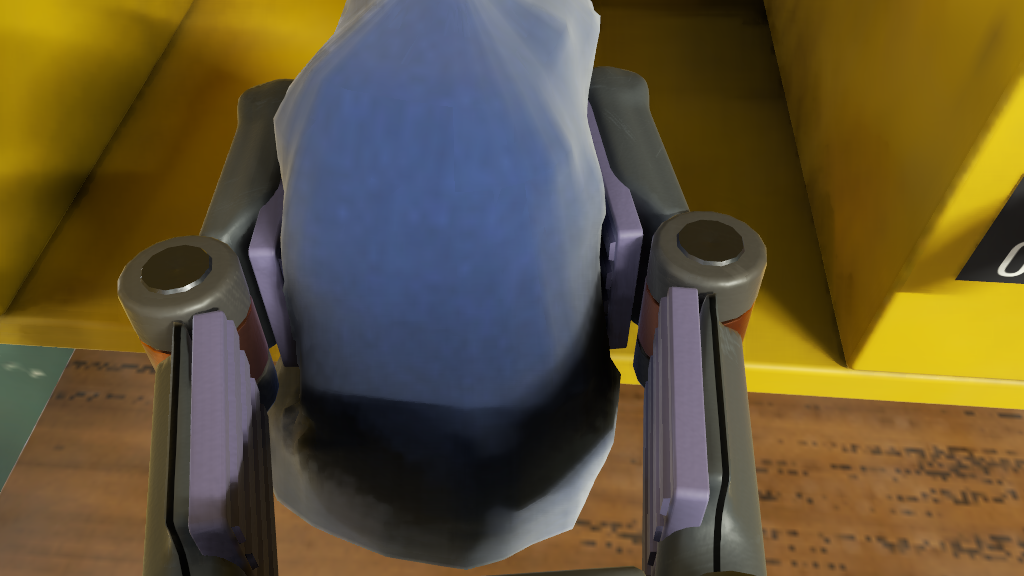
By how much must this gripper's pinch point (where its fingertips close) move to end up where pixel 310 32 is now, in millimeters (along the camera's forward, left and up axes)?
(138, 58, 69)

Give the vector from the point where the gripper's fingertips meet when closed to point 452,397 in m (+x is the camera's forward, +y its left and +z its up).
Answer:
(-0.035, -0.003, -0.032)

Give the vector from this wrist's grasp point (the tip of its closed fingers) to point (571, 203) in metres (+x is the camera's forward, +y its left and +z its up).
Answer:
(-0.037, -0.018, -0.008)

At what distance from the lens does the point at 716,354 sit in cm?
9.1

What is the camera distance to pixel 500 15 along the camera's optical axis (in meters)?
0.099

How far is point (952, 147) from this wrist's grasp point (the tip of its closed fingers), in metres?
0.088

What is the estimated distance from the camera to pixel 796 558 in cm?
28.5

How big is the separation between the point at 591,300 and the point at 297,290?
38 millimetres

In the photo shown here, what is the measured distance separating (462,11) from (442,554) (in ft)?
0.264

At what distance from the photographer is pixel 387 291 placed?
3.76 inches

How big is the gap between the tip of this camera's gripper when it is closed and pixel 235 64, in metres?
0.159

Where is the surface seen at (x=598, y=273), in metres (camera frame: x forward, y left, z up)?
(0.110, -0.012, 0.002)

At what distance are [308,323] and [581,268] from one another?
3.6 centimetres

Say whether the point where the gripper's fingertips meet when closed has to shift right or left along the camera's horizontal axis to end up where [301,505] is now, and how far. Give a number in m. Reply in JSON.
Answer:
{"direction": "left", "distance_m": 0.024}

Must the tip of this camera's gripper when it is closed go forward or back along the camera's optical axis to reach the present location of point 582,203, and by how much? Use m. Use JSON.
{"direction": "back", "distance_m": 0.035}

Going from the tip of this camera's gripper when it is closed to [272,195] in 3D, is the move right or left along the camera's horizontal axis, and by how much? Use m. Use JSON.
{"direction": "left", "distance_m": 0.023}

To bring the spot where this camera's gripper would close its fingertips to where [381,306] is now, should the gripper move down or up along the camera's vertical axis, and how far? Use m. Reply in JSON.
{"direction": "down", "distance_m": 0.021}

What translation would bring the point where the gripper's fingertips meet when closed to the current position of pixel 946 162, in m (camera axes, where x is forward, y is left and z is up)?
(0.007, -0.088, 0.004)

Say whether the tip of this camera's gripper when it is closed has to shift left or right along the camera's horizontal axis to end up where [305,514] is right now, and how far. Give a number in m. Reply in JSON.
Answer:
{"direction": "left", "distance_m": 0.023}

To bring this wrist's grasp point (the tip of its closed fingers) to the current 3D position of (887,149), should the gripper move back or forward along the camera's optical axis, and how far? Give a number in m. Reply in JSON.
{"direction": "forward", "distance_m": 0.033}
